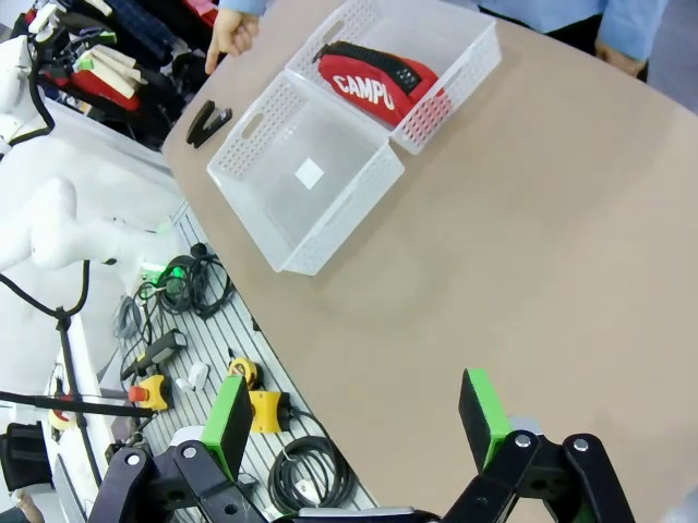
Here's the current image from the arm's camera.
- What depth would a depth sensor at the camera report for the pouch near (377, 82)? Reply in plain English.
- By my estimate, the pouch near (377, 82) is 47.3 centimeters from the camera.
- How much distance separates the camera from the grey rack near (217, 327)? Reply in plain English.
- In camera coordinates, the grey rack near (217, 327) has a depth of 83.7 centimeters.
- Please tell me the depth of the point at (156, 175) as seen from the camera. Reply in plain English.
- The range from the camera to the point at (156, 175) is 202.4 centimeters.
